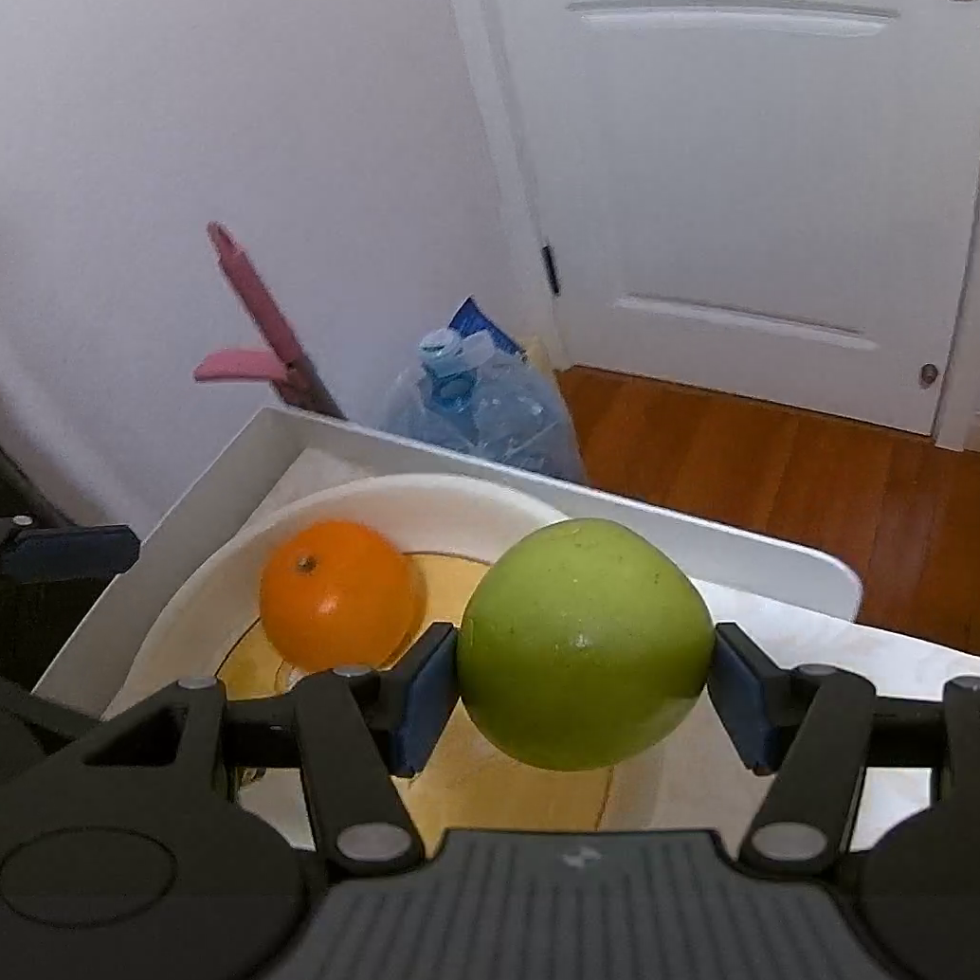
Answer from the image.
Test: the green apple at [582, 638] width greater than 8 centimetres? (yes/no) No.
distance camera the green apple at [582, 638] 11.7 centimetres.
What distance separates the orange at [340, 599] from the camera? 22.4 centimetres.
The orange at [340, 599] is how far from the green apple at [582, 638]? 13.3 centimetres.
